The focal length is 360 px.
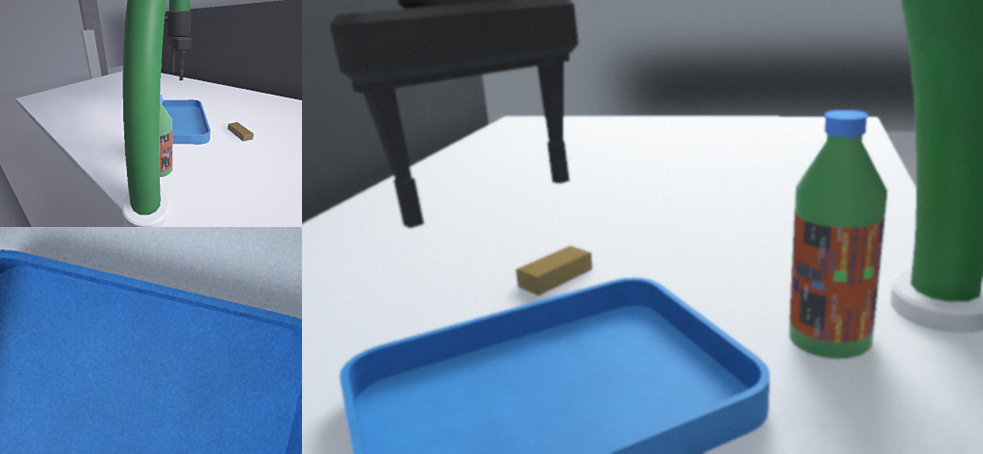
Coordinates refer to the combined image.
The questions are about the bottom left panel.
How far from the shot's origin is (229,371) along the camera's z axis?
27.7cm

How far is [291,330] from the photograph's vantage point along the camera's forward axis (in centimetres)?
27.3

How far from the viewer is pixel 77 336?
0.928 ft

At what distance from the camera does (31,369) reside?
284 mm

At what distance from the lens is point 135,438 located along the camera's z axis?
280 millimetres

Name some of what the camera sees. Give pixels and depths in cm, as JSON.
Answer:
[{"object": "tray", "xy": [119, 419], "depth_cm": 28.1}]

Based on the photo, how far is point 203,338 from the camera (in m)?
0.278

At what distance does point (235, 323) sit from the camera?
277 mm
